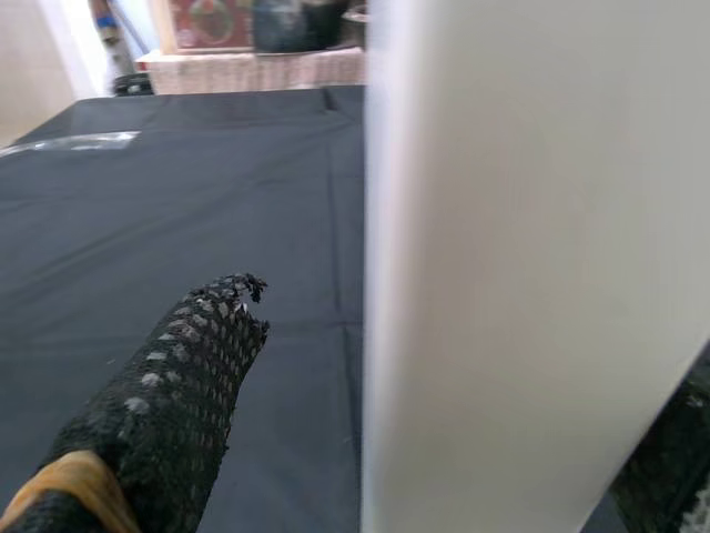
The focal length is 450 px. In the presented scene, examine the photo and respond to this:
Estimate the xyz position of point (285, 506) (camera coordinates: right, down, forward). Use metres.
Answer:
(-0.026, 0.092, 0.166)

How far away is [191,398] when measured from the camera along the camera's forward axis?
65mm

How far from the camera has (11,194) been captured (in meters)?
0.40

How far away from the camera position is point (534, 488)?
7.5cm

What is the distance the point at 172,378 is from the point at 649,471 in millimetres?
72

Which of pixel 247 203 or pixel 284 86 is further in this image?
pixel 284 86

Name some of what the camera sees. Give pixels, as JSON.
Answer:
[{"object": "panel", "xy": [523, 257]}]

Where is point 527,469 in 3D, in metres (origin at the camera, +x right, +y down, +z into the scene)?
(0.028, 0.034, 0.073)

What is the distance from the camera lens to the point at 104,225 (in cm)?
34.8

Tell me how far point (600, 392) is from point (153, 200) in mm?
386

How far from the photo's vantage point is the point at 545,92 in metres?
0.07

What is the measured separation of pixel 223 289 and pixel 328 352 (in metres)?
0.15

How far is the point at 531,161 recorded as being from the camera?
0.07m

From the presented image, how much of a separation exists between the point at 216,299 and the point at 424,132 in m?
0.05

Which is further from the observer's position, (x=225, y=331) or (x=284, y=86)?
(x=284, y=86)

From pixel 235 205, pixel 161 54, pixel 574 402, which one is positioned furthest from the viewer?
pixel 161 54

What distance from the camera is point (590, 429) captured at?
0.07 metres

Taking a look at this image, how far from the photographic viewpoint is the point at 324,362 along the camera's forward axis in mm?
226
